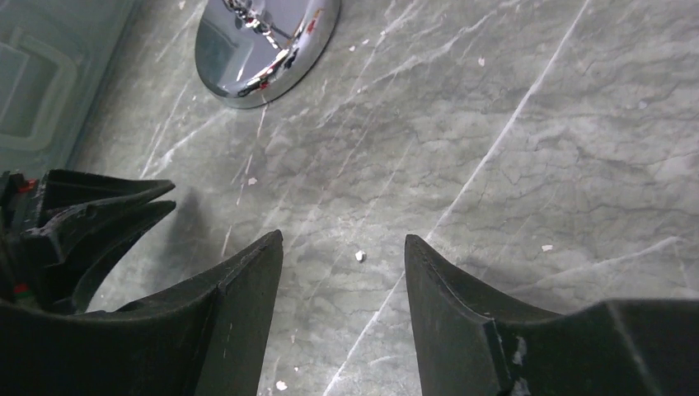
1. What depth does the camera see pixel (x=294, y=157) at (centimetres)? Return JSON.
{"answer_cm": 25.6}
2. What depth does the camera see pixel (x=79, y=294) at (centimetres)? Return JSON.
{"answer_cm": 21.2}
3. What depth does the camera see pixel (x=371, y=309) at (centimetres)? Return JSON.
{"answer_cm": 20.1}
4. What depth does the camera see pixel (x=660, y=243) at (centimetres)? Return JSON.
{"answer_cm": 14.5}
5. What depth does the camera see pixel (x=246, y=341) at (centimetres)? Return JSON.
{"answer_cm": 10.2}
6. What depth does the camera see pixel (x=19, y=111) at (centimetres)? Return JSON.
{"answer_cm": 36.5}
